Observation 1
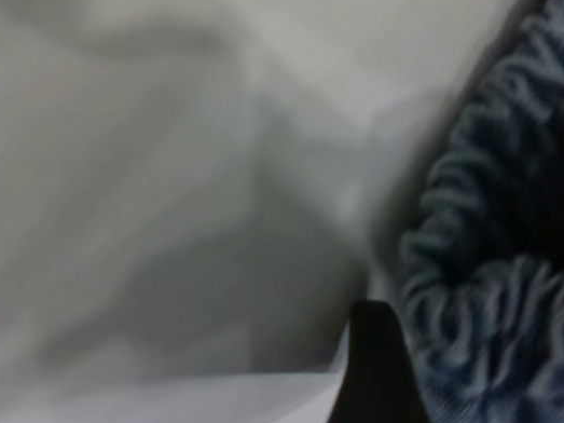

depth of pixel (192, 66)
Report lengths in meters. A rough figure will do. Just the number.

0.08

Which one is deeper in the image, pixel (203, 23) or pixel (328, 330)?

pixel (328, 330)

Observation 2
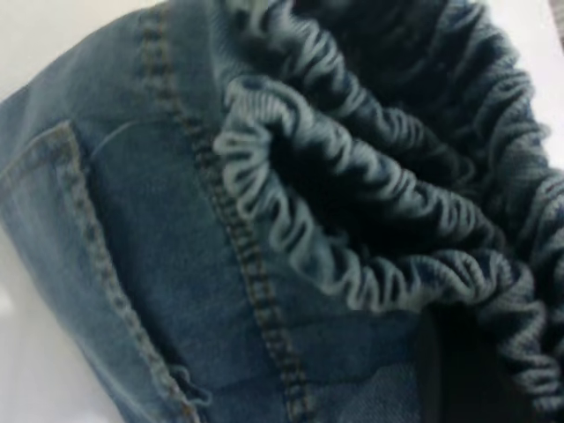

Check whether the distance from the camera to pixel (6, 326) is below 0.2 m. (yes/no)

no

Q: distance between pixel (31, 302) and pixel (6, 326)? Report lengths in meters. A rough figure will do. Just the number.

0.02

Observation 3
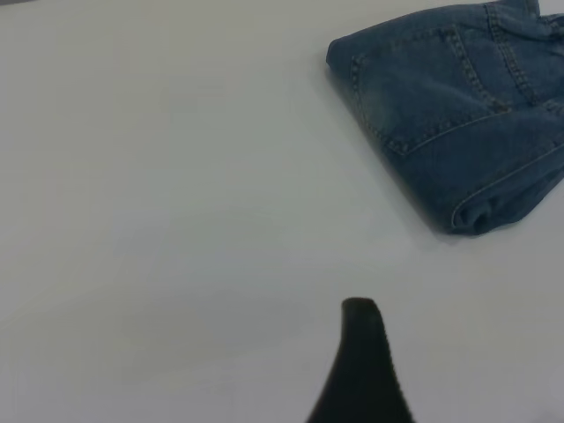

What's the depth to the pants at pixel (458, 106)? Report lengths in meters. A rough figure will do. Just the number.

0.51

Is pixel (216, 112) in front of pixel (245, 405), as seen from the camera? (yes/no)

no

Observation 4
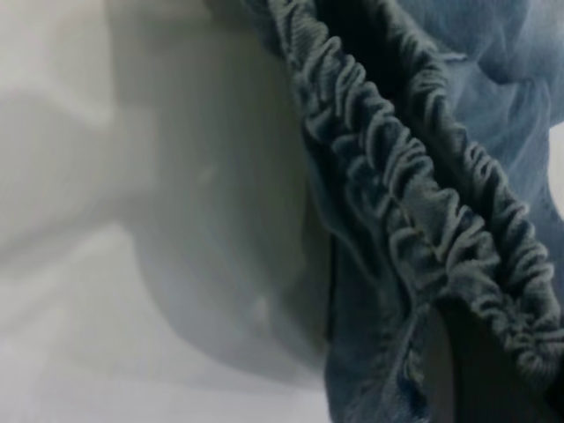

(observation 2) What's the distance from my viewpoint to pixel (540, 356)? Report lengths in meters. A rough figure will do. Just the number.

0.10

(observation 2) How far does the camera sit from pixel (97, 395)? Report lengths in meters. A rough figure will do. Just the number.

0.32

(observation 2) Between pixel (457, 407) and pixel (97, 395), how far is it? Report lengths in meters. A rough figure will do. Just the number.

0.29

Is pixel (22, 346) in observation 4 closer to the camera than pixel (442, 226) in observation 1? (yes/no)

no

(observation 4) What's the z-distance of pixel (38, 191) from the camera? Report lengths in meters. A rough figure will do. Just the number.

0.18

